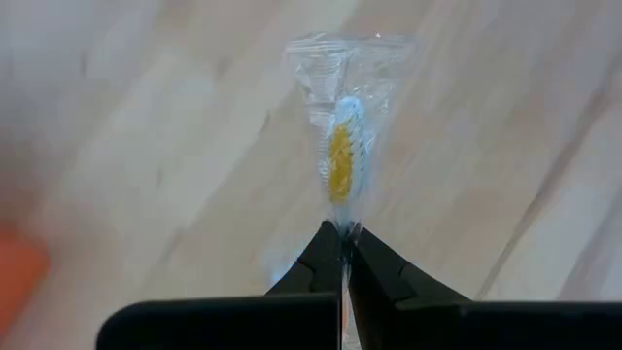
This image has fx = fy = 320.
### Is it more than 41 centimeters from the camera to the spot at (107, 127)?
No

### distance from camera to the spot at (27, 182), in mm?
It's about 211 millimeters away.

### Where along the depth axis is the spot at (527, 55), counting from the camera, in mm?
Around 241 millimeters.

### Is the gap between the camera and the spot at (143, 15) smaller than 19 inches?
Yes

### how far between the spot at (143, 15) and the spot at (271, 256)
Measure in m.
My estimate is 0.201 meters.

